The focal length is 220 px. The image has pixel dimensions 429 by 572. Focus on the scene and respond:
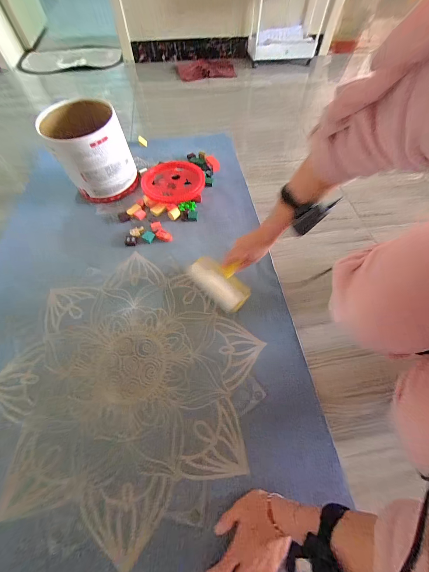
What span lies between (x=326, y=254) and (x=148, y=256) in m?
0.540

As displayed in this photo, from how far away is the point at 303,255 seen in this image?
0.661m

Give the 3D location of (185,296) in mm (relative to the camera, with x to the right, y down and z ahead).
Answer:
(-76, 28, 576)

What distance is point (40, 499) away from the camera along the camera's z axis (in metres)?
0.383

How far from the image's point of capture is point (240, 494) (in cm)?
38.4

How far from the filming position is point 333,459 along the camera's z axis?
16.35 inches

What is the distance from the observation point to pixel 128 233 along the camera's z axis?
0.668 metres

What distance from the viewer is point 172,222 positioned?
0.700 meters

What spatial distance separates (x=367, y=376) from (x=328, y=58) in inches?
79.01

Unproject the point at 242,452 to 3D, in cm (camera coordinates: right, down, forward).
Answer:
(5.5, 32.4, 41.9)

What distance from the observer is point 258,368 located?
0.500m

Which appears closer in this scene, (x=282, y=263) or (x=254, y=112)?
(x=282, y=263)

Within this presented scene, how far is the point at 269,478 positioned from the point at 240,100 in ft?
5.701

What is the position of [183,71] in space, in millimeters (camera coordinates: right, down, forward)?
(-192, -1342, 1346)

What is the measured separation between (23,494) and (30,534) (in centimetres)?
5.8

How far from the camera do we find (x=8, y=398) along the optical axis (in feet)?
1.489

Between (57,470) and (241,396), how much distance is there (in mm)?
374

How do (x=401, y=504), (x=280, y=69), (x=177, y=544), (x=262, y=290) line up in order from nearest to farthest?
(x=401, y=504) → (x=177, y=544) → (x=262, y=290) → (x=280, y=69)

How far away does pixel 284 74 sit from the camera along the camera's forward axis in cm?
136.2

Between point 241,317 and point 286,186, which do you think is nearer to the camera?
point 286,186

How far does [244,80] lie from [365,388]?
1648 mm

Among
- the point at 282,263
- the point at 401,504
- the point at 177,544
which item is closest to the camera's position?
the point at 401,504

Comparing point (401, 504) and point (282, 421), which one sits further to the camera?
point (282, 421)
